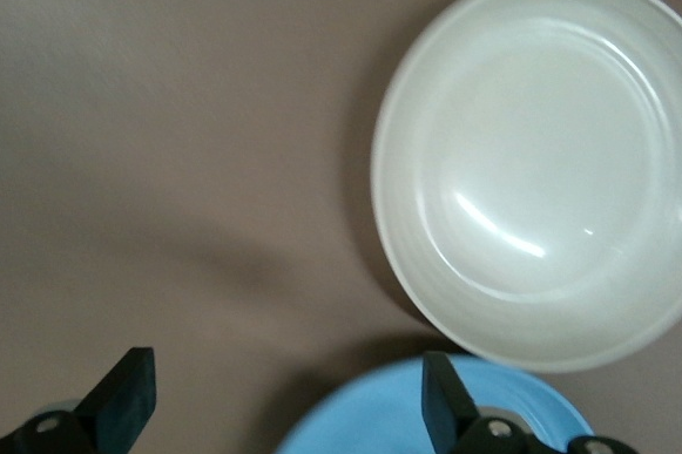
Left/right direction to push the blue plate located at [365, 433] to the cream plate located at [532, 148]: right.
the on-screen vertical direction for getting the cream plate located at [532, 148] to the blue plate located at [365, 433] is down
